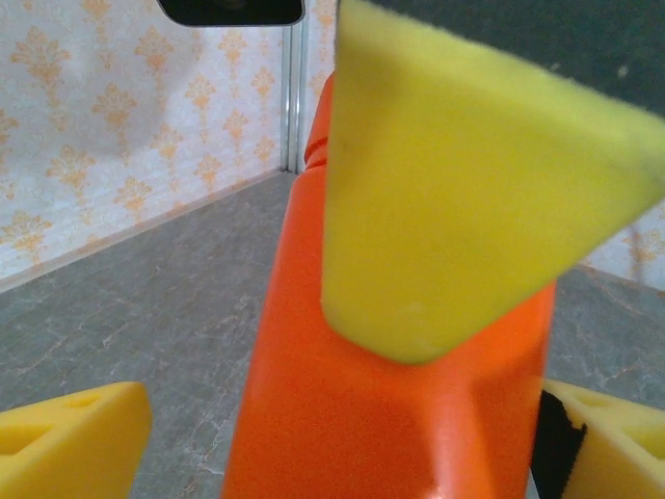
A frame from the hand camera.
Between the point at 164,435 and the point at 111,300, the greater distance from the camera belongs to the point at 111,300.
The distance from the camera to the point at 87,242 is 551 mm.
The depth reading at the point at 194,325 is 421 mm.
